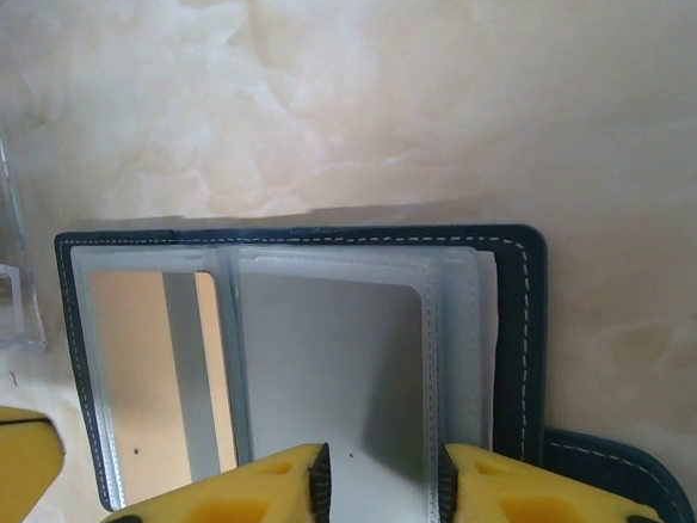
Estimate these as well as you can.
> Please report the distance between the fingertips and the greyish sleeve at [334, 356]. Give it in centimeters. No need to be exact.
3 cm
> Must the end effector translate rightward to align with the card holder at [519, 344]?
Yes
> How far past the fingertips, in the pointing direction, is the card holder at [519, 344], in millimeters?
10 mm
